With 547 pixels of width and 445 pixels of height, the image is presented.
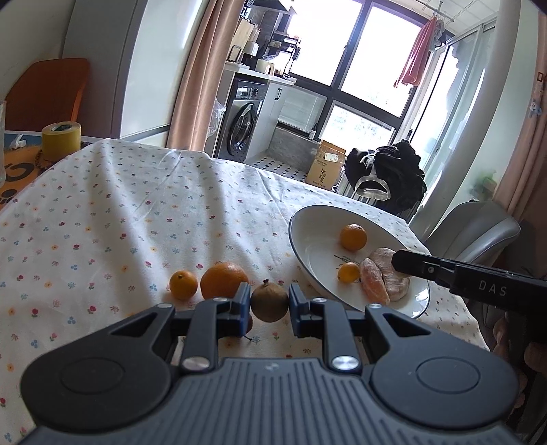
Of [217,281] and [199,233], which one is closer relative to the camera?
[217,281]

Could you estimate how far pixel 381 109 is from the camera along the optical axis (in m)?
2.293

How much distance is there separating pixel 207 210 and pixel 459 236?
1.169m

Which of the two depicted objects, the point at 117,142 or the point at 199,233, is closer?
the point at 199,233

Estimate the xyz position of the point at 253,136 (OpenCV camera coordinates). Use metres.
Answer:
(-0.152, -0.816, 2.164)

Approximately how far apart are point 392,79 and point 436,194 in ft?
5.596

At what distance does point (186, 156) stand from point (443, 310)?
51.8 cm

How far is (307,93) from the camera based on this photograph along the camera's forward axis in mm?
2493

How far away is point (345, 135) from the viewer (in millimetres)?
2601

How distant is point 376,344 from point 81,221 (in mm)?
298

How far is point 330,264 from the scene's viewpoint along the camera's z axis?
31.3 centimetres

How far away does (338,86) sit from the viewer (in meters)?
2.328

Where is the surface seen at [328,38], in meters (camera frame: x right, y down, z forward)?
(0.622, -2.060, 2.140)

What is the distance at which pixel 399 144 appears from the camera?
3.701 feet

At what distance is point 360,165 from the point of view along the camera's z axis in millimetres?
1162

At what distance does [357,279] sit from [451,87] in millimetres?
1998

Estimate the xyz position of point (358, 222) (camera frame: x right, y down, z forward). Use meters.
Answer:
(0.135, -0.010, 0.374)

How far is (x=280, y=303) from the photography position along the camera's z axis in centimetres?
12.7

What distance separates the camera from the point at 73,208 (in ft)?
0.779

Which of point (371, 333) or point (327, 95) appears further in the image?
point (327, 95)

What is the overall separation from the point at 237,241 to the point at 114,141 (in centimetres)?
35.6

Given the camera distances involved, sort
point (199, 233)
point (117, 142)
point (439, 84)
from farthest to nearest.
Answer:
point (439, 84)
point (117, 142)
point (199, 233)

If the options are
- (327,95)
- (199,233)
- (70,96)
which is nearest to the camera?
(199,233)
